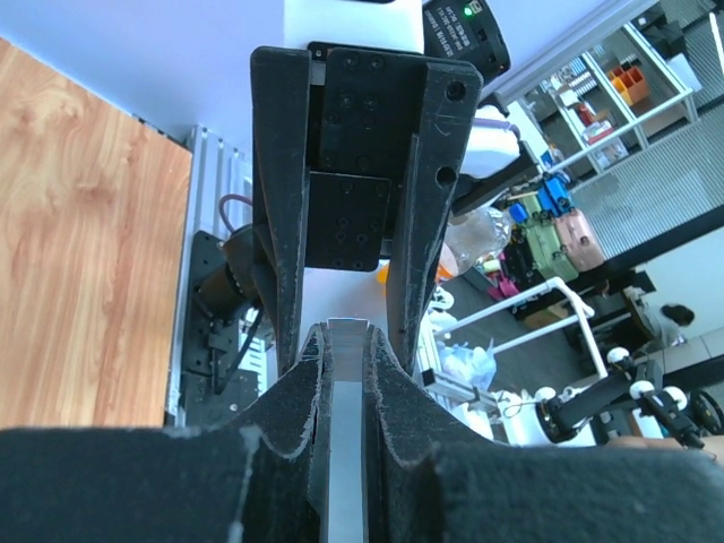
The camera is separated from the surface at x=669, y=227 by 3.78 metres.
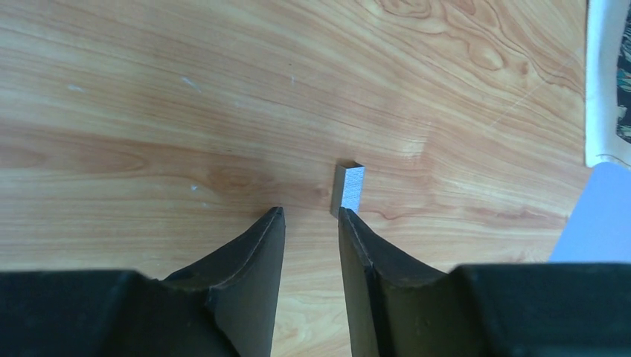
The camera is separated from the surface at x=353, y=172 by 0.16 metres.
